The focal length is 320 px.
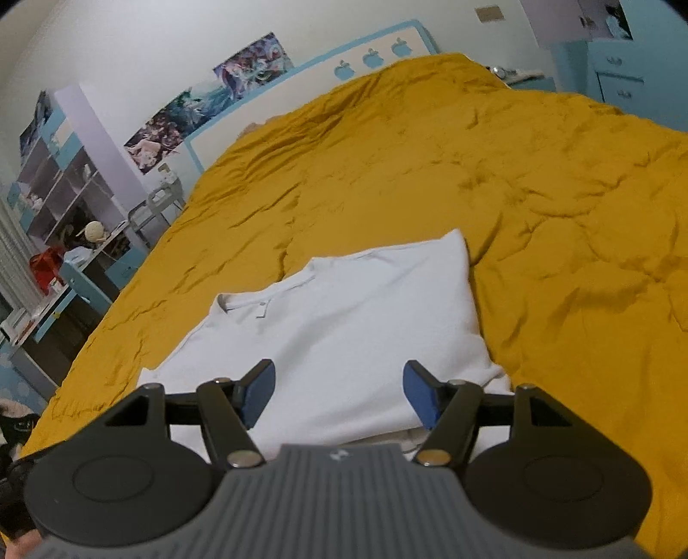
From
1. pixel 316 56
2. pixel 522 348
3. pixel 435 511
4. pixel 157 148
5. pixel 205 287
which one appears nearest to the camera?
pixel 435 511

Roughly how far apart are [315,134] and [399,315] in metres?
1.310

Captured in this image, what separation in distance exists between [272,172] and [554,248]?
1311mm

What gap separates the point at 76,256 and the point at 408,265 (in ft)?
8.333

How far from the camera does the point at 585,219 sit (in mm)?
269

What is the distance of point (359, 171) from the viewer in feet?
2.588

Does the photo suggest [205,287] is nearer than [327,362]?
No

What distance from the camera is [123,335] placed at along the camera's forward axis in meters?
0.720

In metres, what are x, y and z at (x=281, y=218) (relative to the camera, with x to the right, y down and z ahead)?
(-0.150, -0.174, 0.785)

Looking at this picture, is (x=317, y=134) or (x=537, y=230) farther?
(x=317, y=134)

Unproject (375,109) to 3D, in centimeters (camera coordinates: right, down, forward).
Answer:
(14.8, -79.2, 127.8)

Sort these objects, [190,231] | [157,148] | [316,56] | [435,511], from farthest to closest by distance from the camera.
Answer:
[157,148] → [316,56] → [190,231] → [435,511]

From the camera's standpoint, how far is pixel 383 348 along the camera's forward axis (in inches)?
11.30

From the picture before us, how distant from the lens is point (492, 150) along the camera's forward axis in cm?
51.6

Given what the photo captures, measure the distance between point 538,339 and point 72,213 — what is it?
10.239 feet

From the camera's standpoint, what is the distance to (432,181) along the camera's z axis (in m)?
0.530

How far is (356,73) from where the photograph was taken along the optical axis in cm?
150.2

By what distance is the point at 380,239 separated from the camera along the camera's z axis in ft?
1.501

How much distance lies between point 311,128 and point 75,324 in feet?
7.698

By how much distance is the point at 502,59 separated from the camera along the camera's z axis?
4.515 ft

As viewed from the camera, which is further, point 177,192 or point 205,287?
point 177,192

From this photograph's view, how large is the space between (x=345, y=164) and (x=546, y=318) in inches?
32.67

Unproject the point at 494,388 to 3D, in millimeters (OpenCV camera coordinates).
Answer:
(101, 66, 192)
